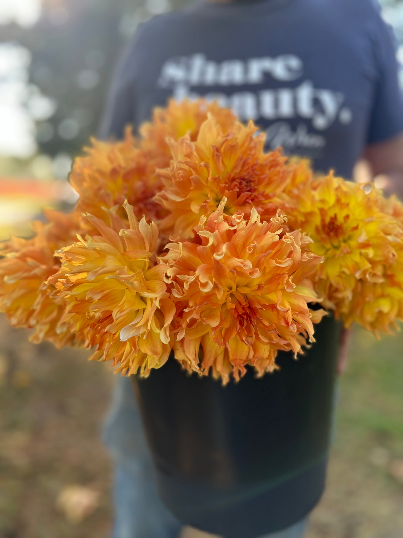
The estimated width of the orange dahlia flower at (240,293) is 18 cm.
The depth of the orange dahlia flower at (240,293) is 67 cm.
